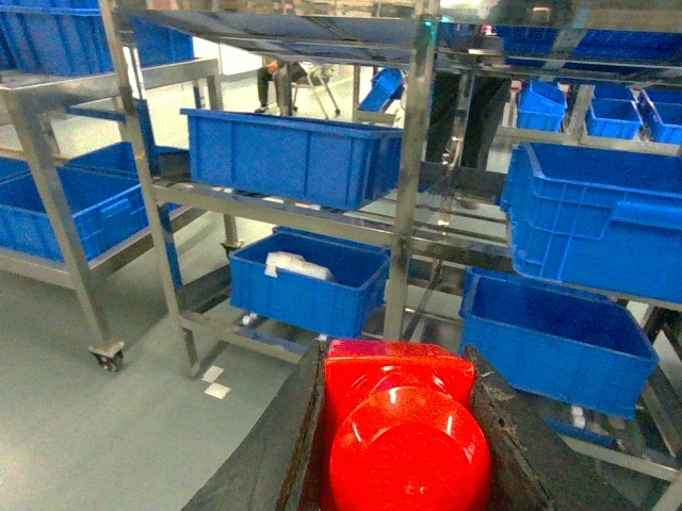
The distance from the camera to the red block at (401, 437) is 6.8 cm.
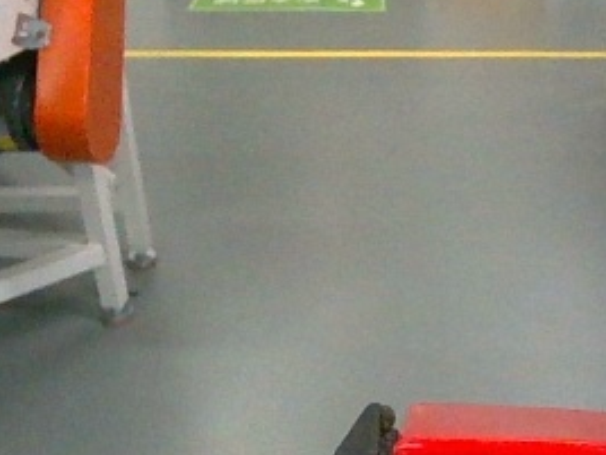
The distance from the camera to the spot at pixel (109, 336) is 186.0 cm.
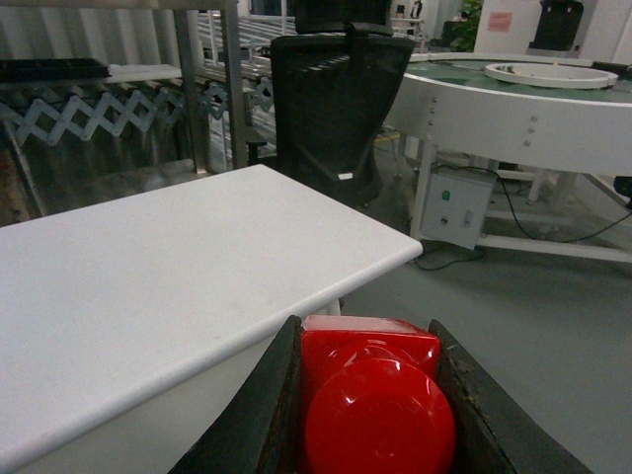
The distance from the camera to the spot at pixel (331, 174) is 144.1 cm.
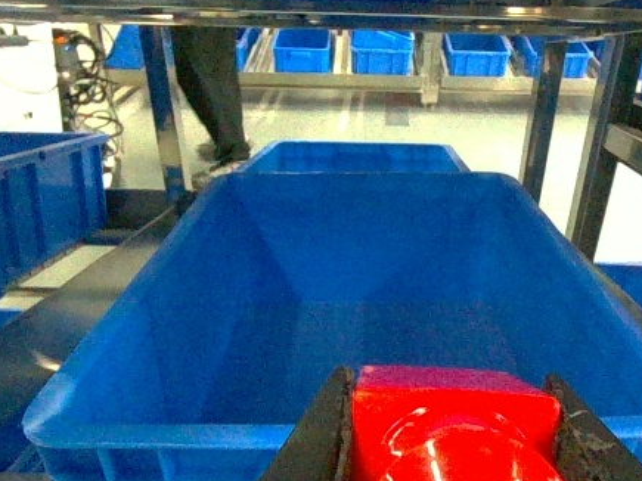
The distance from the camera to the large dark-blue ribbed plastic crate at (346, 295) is 71.8 cm.
